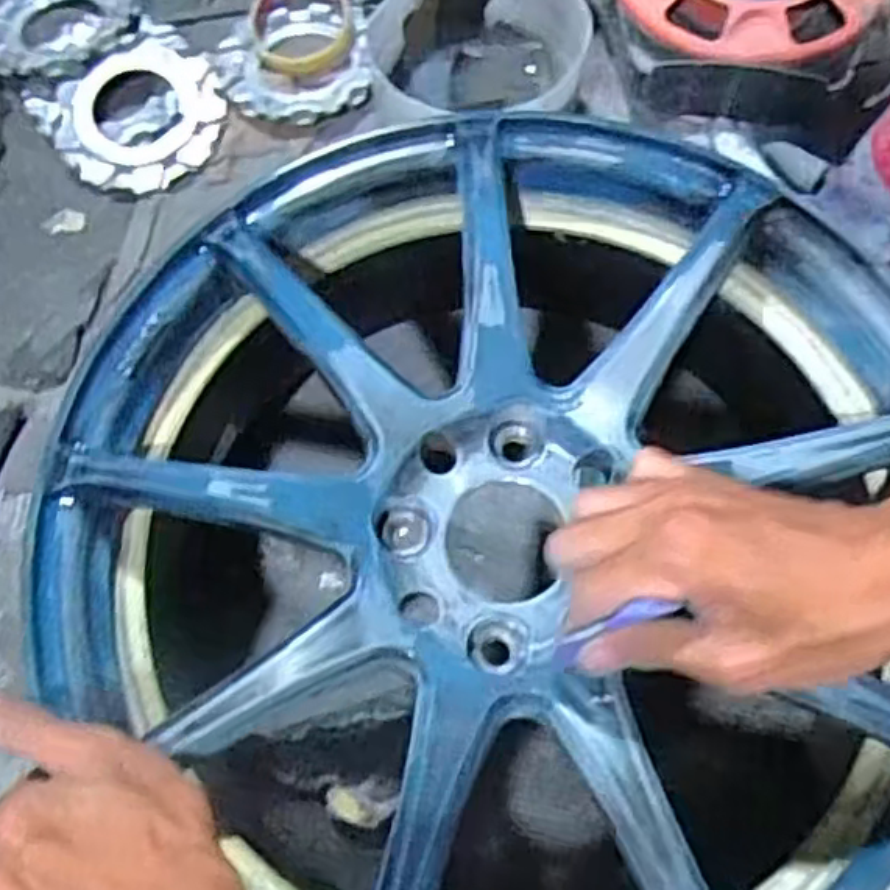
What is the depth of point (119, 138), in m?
0.76
